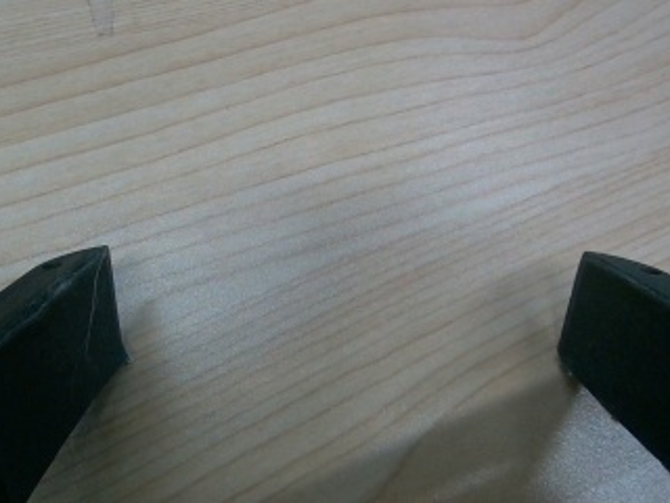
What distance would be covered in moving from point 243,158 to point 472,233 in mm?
59

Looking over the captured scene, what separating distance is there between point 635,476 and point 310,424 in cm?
6.3

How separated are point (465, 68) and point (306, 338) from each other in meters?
0.09

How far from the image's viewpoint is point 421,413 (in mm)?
92

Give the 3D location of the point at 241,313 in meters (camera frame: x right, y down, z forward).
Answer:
(-0.020, 0.013, 0.097)

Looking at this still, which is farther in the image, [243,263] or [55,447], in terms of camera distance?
[243,263]

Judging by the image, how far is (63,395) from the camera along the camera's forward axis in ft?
0.21

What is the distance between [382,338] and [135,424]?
5.3 cm

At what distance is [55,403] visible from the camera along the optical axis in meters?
0.06

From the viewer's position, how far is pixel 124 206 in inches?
4.16

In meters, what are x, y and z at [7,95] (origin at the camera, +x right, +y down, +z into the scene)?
(-0.090, -0.043, 0.117)

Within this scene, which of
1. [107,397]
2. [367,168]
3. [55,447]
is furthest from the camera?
[367,168]

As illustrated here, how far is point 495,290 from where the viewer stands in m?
0.10

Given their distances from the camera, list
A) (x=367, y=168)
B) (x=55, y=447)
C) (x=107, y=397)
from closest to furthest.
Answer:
(x=55, y=447)
(x=107, y=397)
(x=367, y=168)

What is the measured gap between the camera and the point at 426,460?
8.9 centimetres

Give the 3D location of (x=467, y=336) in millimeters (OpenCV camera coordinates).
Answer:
(28, 18, 100)

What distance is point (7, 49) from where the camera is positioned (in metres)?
0.12

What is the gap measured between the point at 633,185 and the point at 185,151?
0.372ft

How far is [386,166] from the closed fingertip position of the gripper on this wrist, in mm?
31

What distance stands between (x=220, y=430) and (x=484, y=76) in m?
0.12

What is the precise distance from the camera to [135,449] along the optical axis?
0.08m

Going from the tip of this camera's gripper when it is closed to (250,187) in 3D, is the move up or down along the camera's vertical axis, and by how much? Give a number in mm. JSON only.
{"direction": "up", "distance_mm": 22}

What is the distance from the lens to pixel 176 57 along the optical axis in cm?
12.7

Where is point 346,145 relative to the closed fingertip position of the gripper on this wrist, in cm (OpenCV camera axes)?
(0.2, -3.4, 0.5)

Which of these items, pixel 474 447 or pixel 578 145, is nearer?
pixel 474 447

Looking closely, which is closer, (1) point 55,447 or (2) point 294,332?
(1) point 55,447

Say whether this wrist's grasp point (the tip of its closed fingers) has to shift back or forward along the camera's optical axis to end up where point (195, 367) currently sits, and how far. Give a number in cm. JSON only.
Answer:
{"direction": "back", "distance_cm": 2.1}
